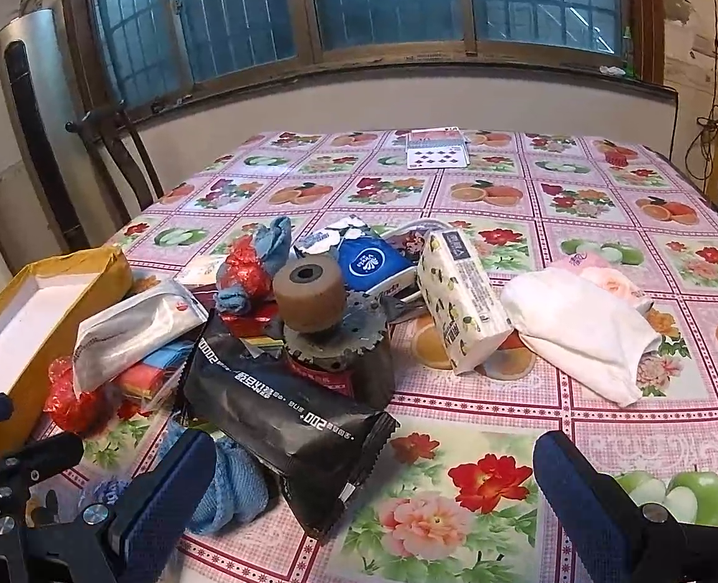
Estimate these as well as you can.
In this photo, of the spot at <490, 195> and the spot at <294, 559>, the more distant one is the spot at <490, 195>.
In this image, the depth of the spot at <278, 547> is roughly 0.154 m.
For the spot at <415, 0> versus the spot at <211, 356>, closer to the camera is the spot at <211, 356>.
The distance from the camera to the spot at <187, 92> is 1.568 m.
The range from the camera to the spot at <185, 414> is 0.203 m.
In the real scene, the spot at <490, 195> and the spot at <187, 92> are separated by 1.746 m, point to point.
